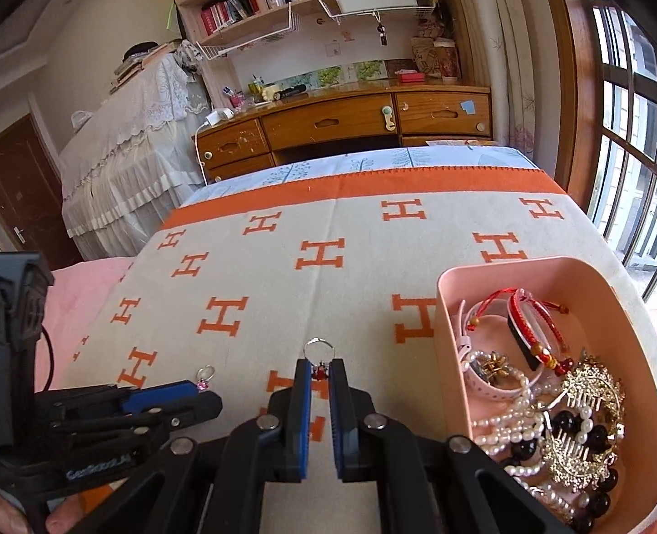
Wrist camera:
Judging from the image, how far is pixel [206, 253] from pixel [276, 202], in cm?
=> 12.2 cm
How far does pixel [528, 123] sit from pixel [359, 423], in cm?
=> 103.7 cm
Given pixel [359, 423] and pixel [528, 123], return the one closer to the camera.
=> pixel [359, 423]
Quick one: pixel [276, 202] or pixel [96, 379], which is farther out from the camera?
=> pixel [276, 202]
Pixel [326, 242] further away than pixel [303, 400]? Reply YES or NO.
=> YES
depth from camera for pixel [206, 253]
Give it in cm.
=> 33.1 cm
